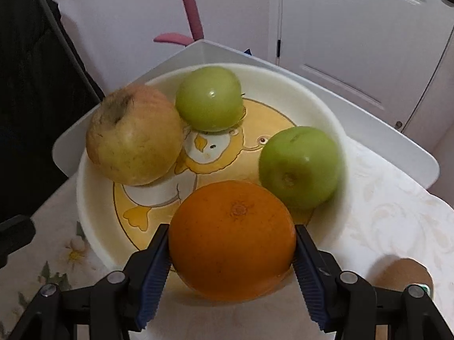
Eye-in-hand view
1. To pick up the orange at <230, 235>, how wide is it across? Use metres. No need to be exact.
My estimate is 0.05m.
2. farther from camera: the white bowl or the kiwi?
The white bowl lies farther out.
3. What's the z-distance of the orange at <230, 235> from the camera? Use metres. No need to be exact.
I'd say 0.09m.
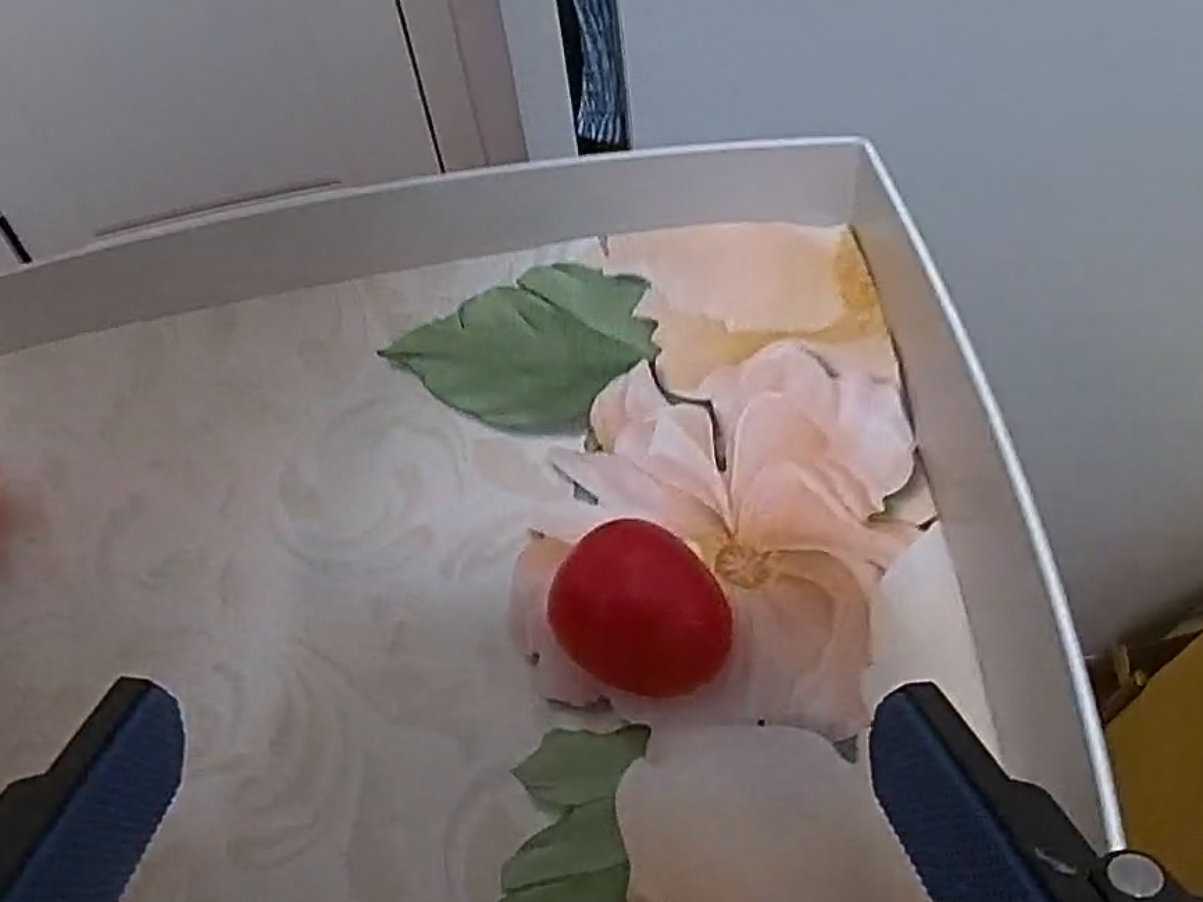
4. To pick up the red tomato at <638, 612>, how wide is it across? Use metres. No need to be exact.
My estimate is 0.03m.
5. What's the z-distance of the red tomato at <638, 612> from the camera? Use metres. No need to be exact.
I'd say 0.15m.
